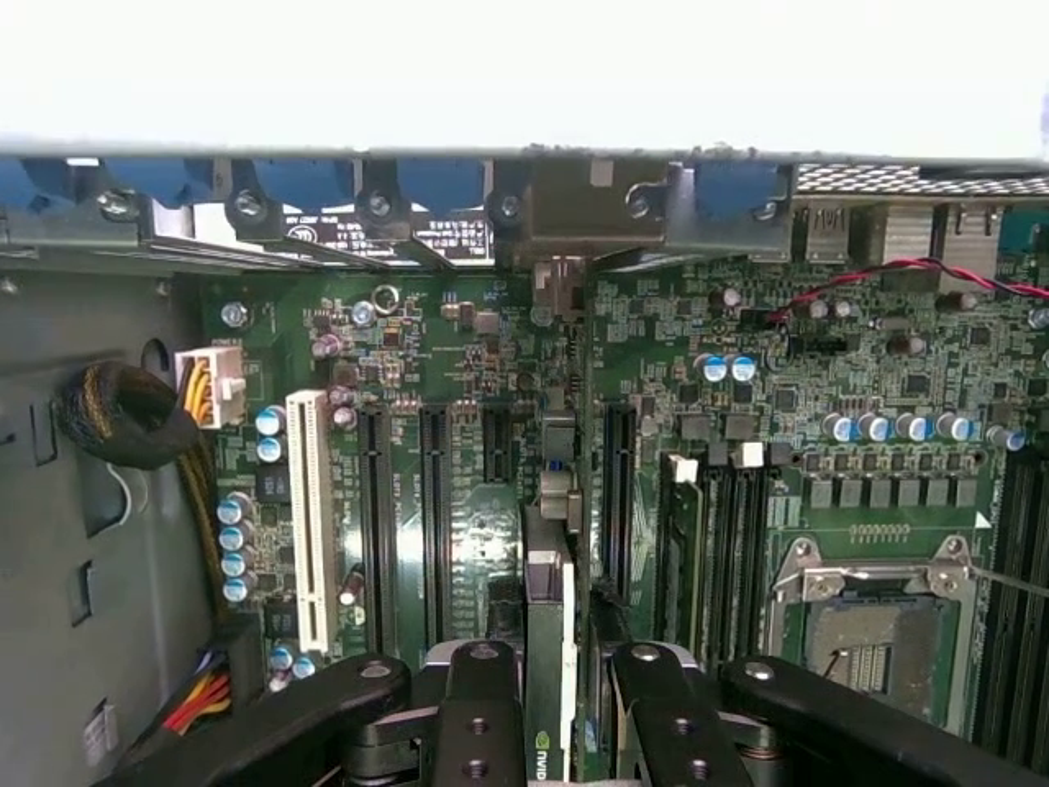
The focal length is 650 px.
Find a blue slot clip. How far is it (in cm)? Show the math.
Pixel: (443, 186)
Edges: (400, 186), (482, 186)
Apparent size = 482 − 400 = 82 px
Real size ≈ 1.1 cm
Depth = focal length × real size / apparent size = 650 × 1.1 / 82 = 8.7 cm
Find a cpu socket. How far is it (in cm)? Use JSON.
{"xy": [879, 632], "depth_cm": 23.2}
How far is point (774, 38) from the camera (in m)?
0.060
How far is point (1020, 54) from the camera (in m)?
0.061
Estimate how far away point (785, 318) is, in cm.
19.7
